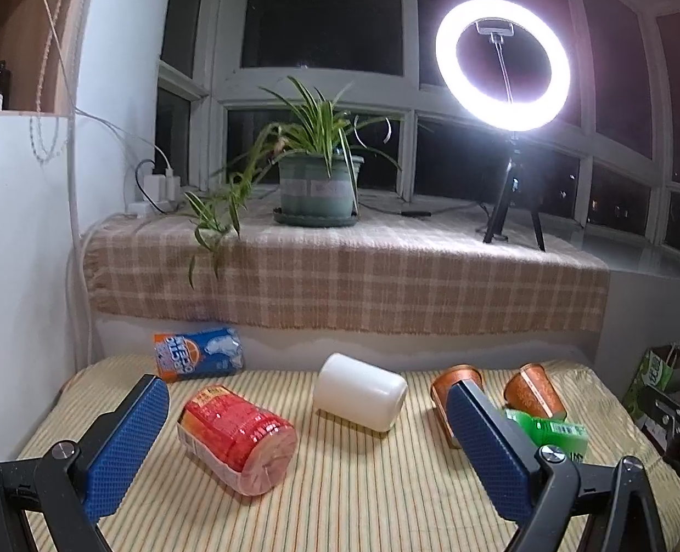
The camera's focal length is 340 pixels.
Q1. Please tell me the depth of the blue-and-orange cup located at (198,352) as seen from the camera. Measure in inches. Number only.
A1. 16.3

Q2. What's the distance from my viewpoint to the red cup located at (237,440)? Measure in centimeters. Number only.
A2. 24.7

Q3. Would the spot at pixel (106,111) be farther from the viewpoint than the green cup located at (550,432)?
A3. Yes

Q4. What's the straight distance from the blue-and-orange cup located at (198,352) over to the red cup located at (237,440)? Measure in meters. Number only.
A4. 0.200

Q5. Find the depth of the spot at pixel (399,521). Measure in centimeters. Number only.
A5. 25.0

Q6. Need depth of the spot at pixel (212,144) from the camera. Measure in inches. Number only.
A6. 41.2

